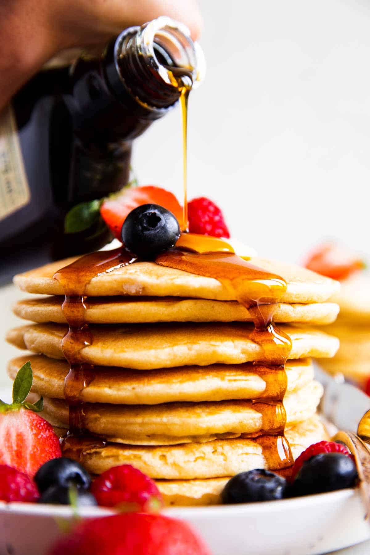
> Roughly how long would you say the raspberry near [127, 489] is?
roughly 0.018 meters
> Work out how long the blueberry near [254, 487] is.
roughly 0.017 meters
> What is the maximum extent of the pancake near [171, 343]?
roughly 0.098 meters
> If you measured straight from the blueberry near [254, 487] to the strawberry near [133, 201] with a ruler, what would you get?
roughly 0.119 meters
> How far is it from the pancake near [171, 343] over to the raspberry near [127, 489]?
roughly 0.047 meters
